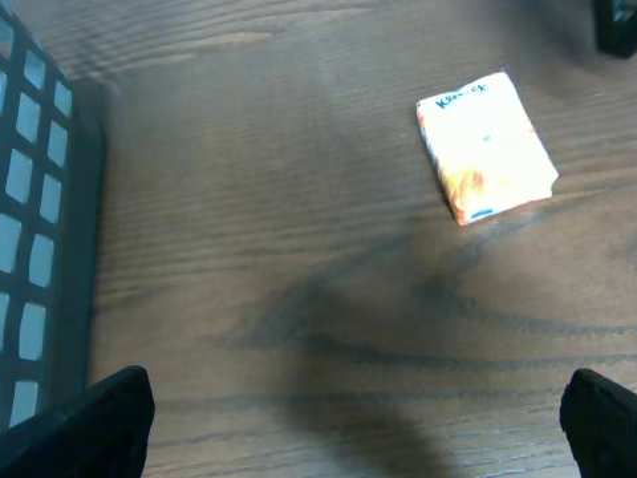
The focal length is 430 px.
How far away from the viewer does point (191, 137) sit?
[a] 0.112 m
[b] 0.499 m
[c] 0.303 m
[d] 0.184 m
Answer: [c] 0.303 m
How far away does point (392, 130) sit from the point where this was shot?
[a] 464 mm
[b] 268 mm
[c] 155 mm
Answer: [b] 268 mm
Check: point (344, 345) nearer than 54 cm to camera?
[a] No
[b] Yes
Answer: [b] Yes
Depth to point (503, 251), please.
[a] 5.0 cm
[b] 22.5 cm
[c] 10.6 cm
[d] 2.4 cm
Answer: [b] 22.5 cm
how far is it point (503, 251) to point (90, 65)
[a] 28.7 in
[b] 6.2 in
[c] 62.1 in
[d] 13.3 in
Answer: [d] 13.3 in
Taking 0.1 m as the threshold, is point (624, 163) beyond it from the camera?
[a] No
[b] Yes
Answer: [b] Yes
